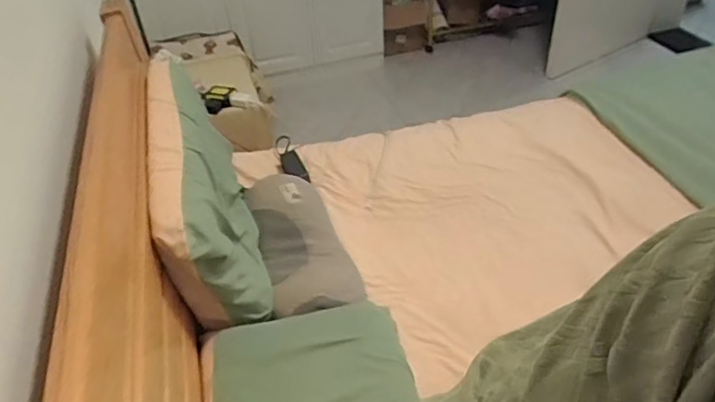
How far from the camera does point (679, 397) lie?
0.23 metres

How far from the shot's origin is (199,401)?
931 mm

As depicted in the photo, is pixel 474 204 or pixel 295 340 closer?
pixel 295 340

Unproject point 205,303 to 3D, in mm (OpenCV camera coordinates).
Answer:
(-283, 190, 1023)

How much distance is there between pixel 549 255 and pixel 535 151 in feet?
1.38

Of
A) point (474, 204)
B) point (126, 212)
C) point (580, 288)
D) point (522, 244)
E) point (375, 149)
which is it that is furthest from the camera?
point (375, 149)

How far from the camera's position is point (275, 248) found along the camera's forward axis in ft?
4.19

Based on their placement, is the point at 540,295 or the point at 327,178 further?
the point at 327,178

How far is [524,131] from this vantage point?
1687mm

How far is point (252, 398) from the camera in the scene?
912mm

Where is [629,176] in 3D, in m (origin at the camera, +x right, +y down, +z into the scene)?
(0.749, -0.068, 1.528)

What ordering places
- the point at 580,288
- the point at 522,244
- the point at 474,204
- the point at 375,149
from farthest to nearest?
the point at 375,149 > the point at 474,204 > the point at 522,244 > the point at 580,288

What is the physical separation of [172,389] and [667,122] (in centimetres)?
155.1

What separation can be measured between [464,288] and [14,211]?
0.92 m

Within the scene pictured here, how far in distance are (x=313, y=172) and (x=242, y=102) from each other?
49.5 cm

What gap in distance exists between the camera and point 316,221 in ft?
4.39

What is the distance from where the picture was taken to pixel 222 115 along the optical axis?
1785mm

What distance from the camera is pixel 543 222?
1382mm

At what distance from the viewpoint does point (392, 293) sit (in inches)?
49.44

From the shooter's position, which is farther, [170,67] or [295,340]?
[170,67]

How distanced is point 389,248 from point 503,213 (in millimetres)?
324

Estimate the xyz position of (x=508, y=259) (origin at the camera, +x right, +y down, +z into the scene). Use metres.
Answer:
(0.359, 0.139, 1.320)

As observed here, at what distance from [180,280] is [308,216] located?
42.8cm
